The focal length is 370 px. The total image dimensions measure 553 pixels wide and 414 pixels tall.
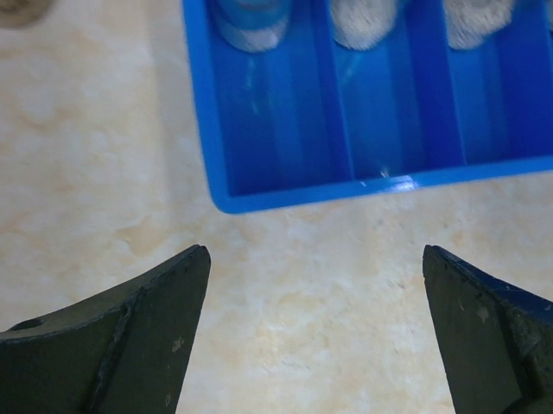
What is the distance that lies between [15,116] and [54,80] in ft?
0.128

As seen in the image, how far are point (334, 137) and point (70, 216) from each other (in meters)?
0.209

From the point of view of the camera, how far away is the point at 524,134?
293 millimetres

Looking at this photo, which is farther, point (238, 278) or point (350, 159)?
point (238, 278)

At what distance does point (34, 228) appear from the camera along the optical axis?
29.7 cm

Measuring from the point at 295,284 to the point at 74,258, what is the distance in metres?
0.170

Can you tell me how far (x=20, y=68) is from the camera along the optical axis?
0.299 meters

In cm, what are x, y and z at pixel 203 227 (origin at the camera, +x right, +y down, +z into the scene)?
(-5.7, 1.6, 30.4)

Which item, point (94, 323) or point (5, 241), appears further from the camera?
point (5, 241)

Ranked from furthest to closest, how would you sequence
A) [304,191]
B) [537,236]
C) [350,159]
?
[537,236], [350,159], [304,191]

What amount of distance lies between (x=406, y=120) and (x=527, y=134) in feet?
0.330

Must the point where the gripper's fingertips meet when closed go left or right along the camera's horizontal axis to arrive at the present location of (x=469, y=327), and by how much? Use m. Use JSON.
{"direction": "right", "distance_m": 0.039}

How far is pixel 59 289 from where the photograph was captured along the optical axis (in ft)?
0.975

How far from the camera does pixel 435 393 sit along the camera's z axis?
31.0 cm

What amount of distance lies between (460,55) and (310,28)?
5.28 inches

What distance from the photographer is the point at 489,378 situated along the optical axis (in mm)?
89

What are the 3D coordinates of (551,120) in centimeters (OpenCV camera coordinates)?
(20.9, -6.6, 26.1)

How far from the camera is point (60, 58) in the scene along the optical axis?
0.986 feet

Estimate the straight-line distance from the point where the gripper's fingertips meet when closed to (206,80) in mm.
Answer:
130

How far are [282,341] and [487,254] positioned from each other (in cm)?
19.6

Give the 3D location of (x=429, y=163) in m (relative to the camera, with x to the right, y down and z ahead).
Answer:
(0.128, -0.037, 0.302)

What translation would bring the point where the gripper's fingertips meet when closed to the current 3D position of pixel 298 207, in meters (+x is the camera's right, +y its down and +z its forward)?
(0.003, -0.019, 0.159)

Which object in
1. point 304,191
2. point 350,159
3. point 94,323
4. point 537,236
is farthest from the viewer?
point 537,236

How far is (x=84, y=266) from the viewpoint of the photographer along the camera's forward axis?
0.299 meters

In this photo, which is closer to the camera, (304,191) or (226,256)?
(304,191)

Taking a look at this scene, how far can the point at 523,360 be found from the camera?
0.243 feet

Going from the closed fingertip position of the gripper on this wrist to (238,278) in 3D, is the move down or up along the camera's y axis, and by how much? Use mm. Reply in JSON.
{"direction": "down", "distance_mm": 38}
